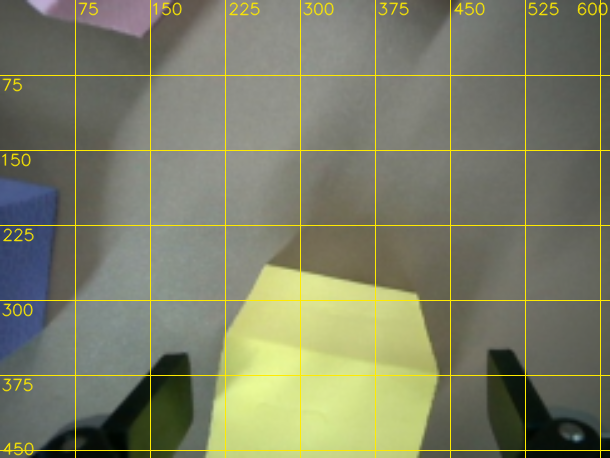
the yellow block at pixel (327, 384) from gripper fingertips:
0.027m
